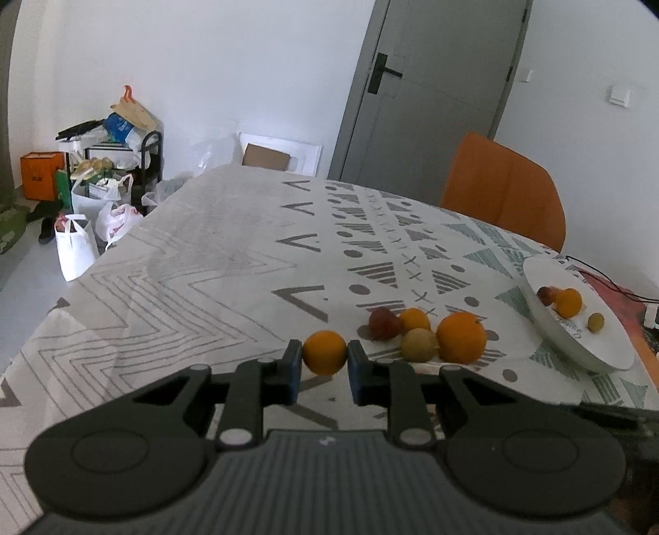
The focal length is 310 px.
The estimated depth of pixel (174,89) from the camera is 1.32 m.
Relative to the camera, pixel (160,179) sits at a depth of 1.61 m.
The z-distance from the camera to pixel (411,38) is 1.21 m.
